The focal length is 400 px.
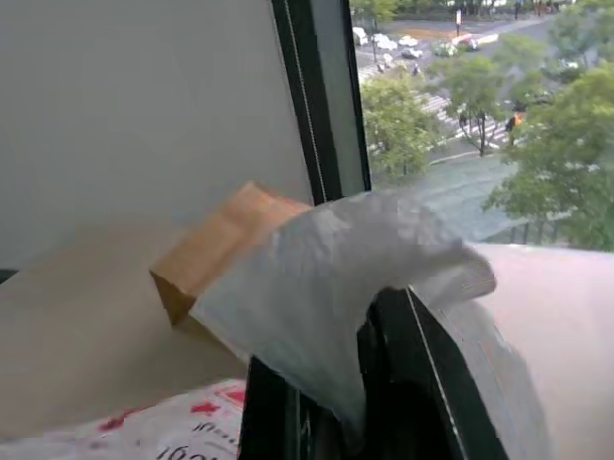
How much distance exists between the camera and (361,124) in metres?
0.793

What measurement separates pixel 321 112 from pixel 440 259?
646mm

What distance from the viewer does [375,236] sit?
0.078 metres

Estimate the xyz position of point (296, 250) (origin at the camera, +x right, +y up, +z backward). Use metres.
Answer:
(-0.002, -0.004, -0.074)

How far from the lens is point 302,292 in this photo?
67 millimetres

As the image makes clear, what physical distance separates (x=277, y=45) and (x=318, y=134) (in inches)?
6.41

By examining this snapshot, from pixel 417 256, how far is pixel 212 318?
41 millimetres

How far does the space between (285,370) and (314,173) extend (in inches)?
27.67

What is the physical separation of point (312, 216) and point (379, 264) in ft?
0.056

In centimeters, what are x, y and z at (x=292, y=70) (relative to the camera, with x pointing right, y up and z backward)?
(-2.5, 27.1, -67.1)

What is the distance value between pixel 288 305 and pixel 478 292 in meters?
0.062

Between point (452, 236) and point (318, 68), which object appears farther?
point (318, 68)

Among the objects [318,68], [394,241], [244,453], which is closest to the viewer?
[244,453]

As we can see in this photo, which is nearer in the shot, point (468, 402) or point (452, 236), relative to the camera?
point (468, 402)

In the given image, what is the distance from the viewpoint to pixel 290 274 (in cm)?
7.0

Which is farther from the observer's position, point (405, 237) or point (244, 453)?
point (405, 237)

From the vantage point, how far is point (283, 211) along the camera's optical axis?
502 millimetres

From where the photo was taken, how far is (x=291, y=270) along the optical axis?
7.1 cm

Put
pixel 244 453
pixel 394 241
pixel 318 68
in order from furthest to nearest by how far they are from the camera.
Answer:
pixel 318 68 → pixel 394 241 → pixel 244 453

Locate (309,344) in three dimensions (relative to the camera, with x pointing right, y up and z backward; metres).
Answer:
(0.000, -0.018, -0.064)

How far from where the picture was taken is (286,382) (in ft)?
0.202

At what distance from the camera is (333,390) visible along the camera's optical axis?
0.204 ft

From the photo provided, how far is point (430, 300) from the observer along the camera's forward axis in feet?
0.340
